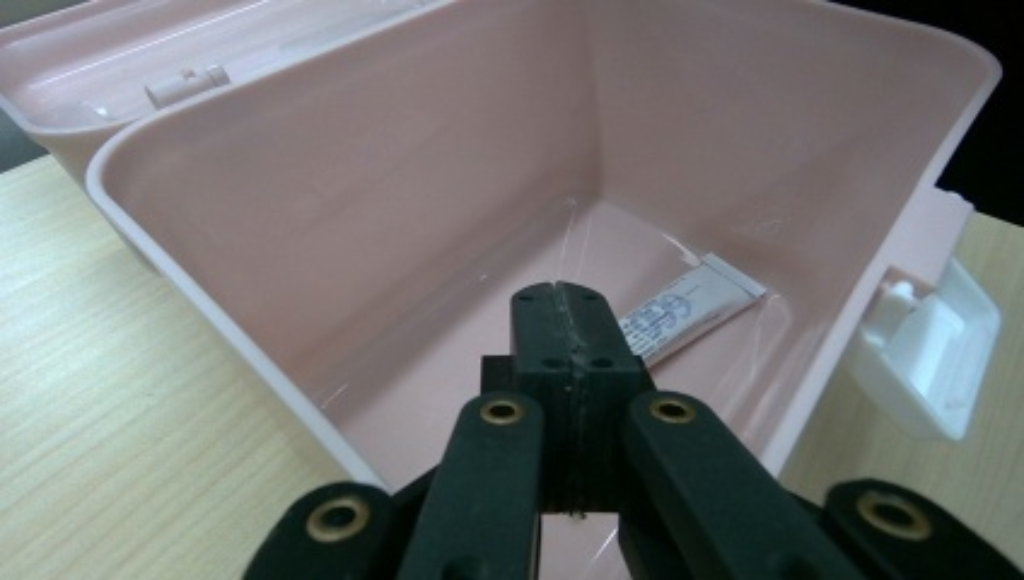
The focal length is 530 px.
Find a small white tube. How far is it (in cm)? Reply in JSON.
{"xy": [689, 312], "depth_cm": 25.0}
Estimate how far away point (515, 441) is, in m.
0.067
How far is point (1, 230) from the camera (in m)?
0.292
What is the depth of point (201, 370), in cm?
23.2
